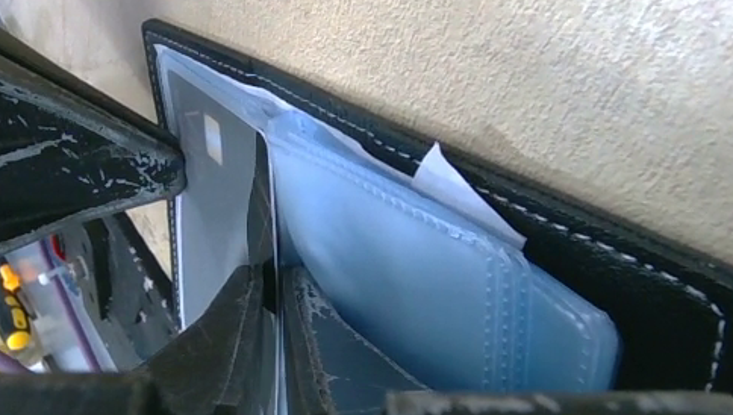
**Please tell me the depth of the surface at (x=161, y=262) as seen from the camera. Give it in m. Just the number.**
0.251

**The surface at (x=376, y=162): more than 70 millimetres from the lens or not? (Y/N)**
Y

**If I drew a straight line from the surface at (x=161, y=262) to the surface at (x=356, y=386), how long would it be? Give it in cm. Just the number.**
18.8

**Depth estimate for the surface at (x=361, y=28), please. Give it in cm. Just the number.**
10.7

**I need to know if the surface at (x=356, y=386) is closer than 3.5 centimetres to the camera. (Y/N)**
N

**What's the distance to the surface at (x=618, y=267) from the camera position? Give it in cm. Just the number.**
8.4

